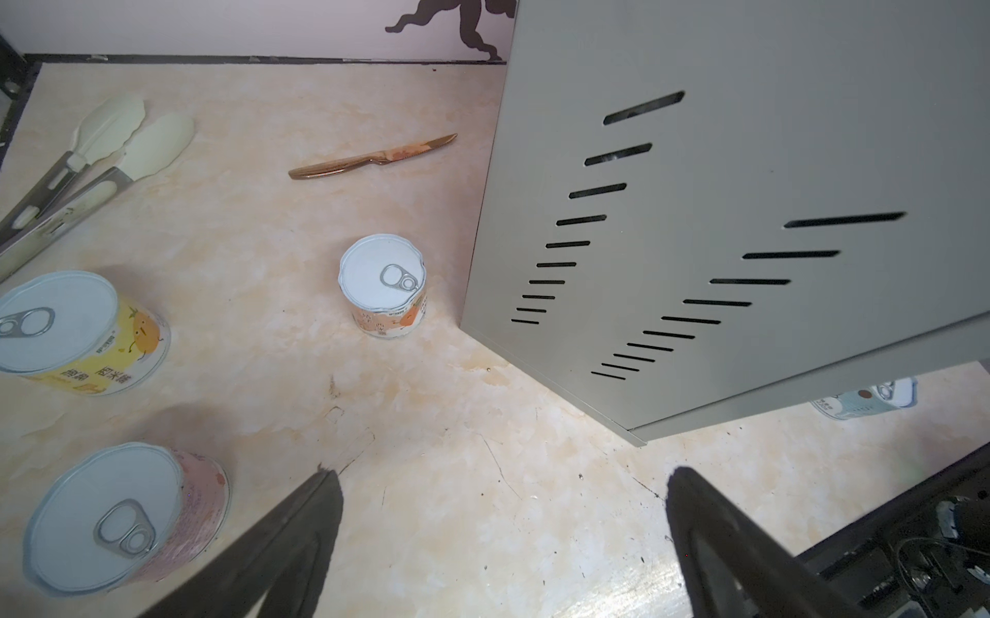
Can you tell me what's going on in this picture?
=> Several pull-tab cans, a knife and a pair of tongs lie on a marbled surface beside a large grey slotted panel, with two dark gripper fingers at the bottom.
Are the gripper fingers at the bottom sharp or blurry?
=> Blurry
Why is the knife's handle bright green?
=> It isn't green; it's copper-coloured.
how far till the fingertips are even with the short orange-labelled can located at (x=383, y=284)
(Unit: cm)
=> The short orange-labelled can located at (x=383, y=284): 21.3 centimetres.
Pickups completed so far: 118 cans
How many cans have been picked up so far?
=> So far, 118 cans have been picked up.
